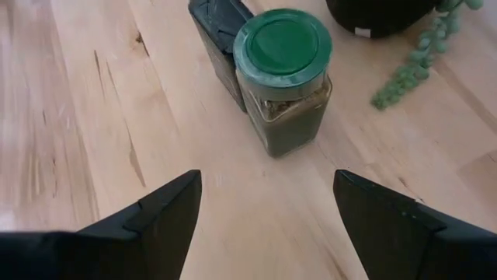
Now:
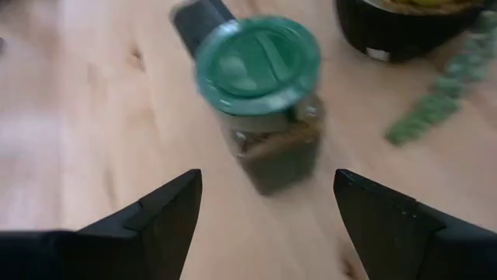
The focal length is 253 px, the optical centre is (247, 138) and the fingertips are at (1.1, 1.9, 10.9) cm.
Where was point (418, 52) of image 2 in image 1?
[394, 29]
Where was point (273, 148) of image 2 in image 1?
[292, 113]
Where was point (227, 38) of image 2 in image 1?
[259, 27]
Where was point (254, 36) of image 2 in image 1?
[280, 25]
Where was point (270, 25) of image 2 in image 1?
[293, 17]
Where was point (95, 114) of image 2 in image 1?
[107, 99]
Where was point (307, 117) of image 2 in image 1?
[318, 88]
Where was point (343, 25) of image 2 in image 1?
[332, 8]
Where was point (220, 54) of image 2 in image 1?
[253, 39]
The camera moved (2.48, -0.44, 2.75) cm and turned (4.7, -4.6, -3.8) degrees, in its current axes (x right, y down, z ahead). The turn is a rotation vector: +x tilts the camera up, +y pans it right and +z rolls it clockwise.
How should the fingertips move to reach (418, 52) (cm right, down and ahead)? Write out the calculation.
Same point in image 1: (394, 29)
Lens distortion: small
With the camera's turn undone = (394, 29) rotated by (-4.7, 4.6, 3.8) degrees = (424, 59)
Parallax in y = 59 - 52 = 7 px, too small to triangulate
Estimated depth ≈ 17.5 cm
Right of the camera ≈ 12.0 cm
Down from the camera ≈ -6.0 cm
From the fingertips = (right, down, depth) - fingertips = (12.0, -6.0, 17.5) - (1.1, 1.9, 10.9) = (10.9, -7.9, 6.6) cm
If I closed now, would that point be between the fingertips? no
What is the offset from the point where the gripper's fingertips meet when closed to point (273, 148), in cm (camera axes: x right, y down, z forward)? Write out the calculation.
Same point in image 1: (292, 113)
Lens distortion: small
With the camera's turn undone = (292, 113) rotated by (-4.7, 4.6, 3.8) degrees = (314, 137)
Parallax in x = 314 - 273 = 41 px
Pixels from centre = 314 - 247 = 67 px
Depth = (focal length × move right - pixels from centre × move ahead) / parallax = (253 × 2.48 - 67 × 2.75) / 41 = (627.44 - 184.25) / 41 = 443.19 / 41 = 10.8 cm
Right of the camera = (x - centre x) × depth / focal length = (273 - 247) × 10.8 / 253 = 1.1 cm
Down from the camera = (y - centre y) × depth / focal length = (148 - 138) × 10.8 / 253 = 0.4 cm
From the fingertips = (right, down, depth) - fingertips = (1.1, 0.4, 10.8) - (1.1, 1.9, 10.9) = (0.0, -1.5, -0.1) cm
If I closed now, would that point be between the fingertips? maybe
